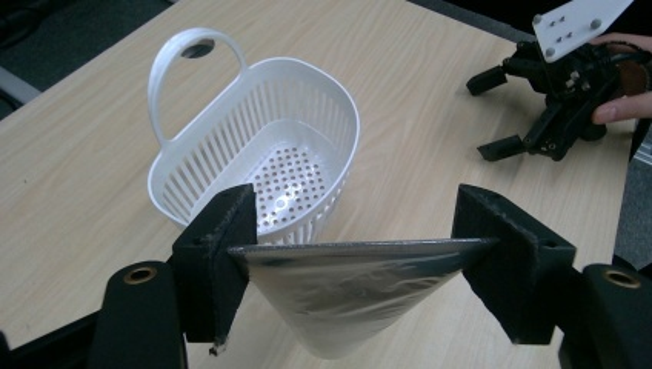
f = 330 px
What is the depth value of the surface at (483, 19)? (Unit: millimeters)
1433 mm

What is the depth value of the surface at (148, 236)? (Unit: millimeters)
300 mm

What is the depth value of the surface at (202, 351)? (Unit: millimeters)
256 mm

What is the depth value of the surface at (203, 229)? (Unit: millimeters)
75 mm

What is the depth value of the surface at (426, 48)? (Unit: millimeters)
446 mm

